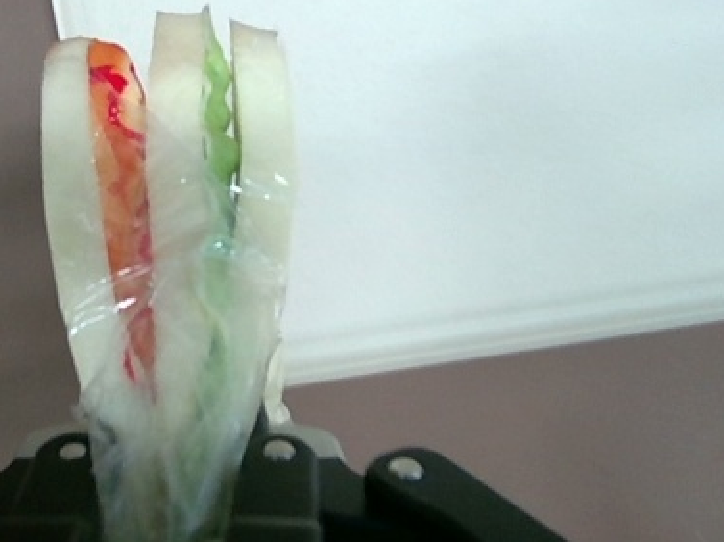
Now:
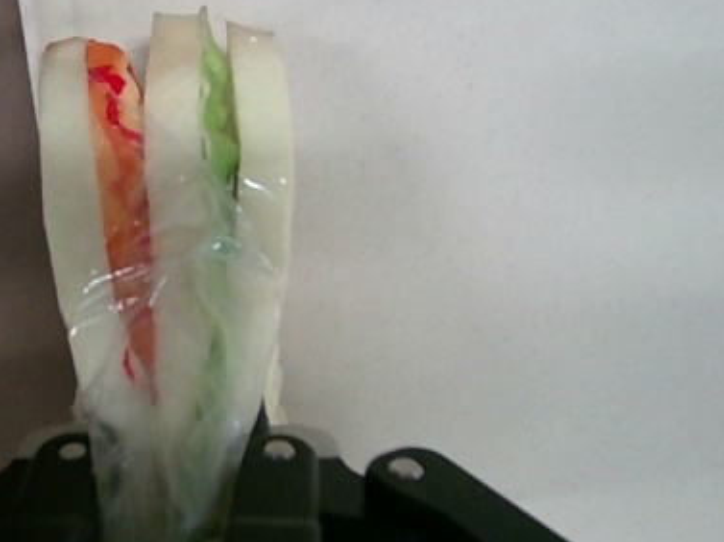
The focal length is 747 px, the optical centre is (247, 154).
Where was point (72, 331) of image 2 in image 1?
moved
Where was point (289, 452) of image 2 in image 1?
on the gripper
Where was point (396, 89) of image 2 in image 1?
out of view
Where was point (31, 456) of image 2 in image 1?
on the gripper
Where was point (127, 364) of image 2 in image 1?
moved
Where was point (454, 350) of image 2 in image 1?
[303, 130]
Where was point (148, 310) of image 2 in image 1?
moved
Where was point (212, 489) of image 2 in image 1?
moved
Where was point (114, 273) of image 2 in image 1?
moved
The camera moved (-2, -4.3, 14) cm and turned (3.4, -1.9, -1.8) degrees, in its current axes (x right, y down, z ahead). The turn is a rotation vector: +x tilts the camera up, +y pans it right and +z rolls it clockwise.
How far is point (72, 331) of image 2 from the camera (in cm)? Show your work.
In image 1: it moved, so can't triangulate
Estimated depth ≈ 13.4 cm
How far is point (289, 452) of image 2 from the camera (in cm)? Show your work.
In image 1: it moves with the camera, so can't triangulate
Estimated depth ≈ 11.6 cm
